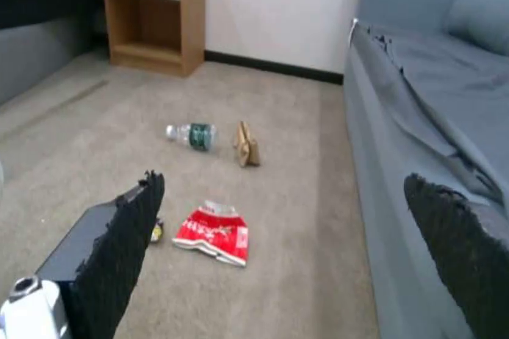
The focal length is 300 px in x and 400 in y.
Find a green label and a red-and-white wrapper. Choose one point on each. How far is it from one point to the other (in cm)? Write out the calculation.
Green label: at (199, 131), depth: about 95.1 cm
Red-and-white wrapper: at (215, 230), depth: about 67.5 cm
Offset in the image plane: about 22.9 cm
Depth offset = 95.1 - 67.5 = 27.6 cm
Straight-line distance = sqrt(offset in the image plane^2 + depth offset^2) = sqrt(22.9^2 + 27.6^2) = 35.9 cm
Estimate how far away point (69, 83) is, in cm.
128.7
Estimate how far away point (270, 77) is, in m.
1.663
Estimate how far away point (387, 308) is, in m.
0.524
